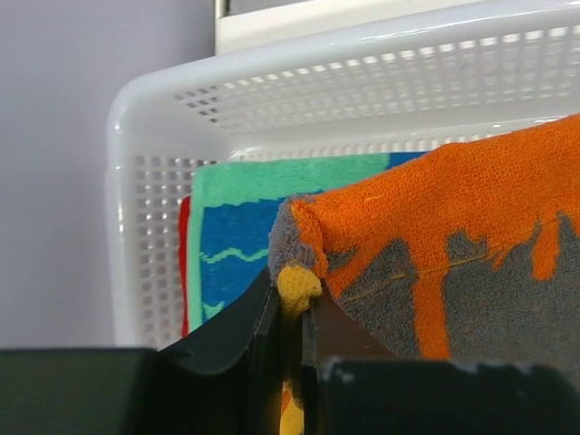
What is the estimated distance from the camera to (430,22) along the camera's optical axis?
0.215m

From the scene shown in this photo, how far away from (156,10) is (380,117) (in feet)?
0.688

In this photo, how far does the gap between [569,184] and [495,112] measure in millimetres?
137

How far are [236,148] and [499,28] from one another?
0.230m

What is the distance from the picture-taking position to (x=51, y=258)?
0.942ft

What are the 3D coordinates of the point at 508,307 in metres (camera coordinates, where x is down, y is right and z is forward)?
(0.036, 0.088, 0.170)

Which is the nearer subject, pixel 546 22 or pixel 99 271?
pixel 546 22

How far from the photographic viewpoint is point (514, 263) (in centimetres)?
17.0

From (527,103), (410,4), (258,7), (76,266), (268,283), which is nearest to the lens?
(268,283)

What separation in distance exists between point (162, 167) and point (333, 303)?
0.262m

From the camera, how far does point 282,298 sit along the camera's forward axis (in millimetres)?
109

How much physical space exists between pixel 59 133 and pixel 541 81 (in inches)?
11.90

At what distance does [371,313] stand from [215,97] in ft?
0.645

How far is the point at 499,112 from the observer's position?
28.6 centimetres

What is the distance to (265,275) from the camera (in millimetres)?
130

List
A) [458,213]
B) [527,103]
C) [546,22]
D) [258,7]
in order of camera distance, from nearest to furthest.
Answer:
[458,213]
[546,22]
[527,103]
[258,7]

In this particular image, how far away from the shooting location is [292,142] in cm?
36.2

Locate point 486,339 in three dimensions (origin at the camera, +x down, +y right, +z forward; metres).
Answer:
(0.049, 0.079, 0.170)

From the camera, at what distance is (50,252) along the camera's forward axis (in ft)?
0.939

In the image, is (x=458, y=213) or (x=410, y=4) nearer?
(x=458, y=213)

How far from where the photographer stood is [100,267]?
0.322 m

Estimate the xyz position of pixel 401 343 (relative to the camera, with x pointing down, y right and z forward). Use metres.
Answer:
(0.051, 0.045, 0.172)

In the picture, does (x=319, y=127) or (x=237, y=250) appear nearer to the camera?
(x=237, y=250)
